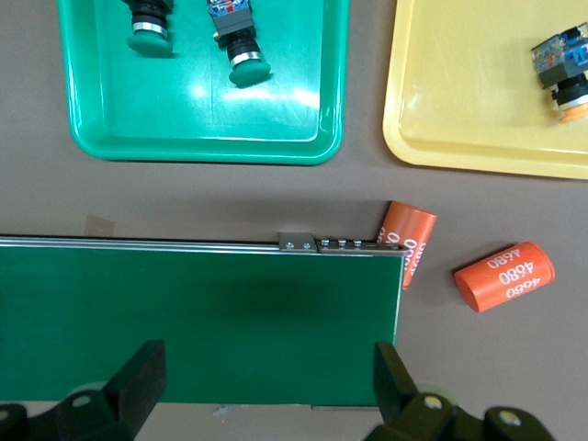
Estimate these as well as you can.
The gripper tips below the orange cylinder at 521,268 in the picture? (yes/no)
Yes

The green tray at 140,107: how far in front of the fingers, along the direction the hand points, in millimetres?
200

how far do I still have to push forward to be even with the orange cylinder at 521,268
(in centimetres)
18.3

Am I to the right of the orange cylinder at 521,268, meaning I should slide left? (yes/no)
No

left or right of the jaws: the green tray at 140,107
left

